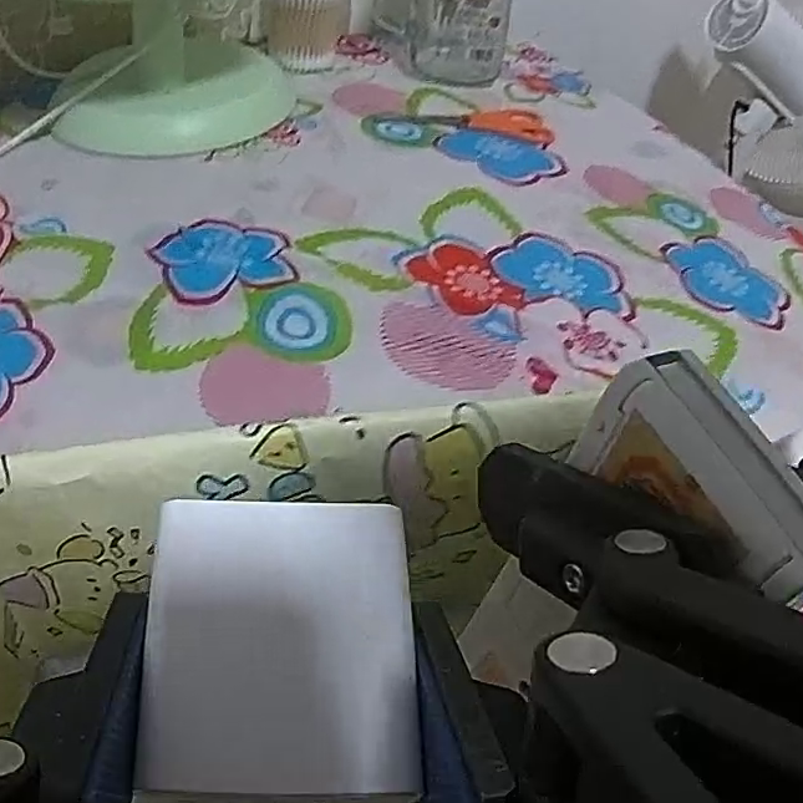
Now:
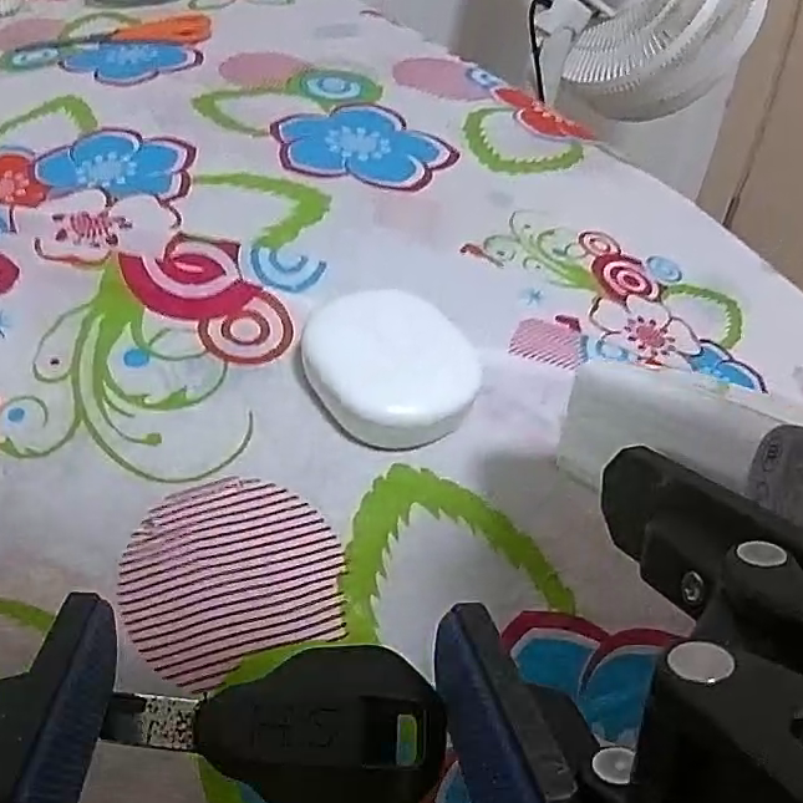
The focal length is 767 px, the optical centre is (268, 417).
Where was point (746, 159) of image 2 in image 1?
out of view
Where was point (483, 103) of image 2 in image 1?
[784, 243]
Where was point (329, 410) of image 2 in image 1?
out of view
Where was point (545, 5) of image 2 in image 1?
[743, 109]
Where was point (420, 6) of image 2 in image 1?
[623, 90]
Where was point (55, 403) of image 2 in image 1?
hidden
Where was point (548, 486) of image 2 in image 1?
out of view
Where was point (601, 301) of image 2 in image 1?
out of view
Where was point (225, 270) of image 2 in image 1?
hidden
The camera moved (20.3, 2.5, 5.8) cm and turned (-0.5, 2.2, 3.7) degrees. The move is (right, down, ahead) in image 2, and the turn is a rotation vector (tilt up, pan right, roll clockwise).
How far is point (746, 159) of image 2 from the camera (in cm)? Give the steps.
Match in image 1: out of view, so can't triangulate
Depth by eye ≈ 105.2 cm
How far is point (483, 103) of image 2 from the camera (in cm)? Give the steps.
Match in image 1: (784, 243)
Lens distortion: too large to triangulate
Depth by eye ≈ 36.7 cm
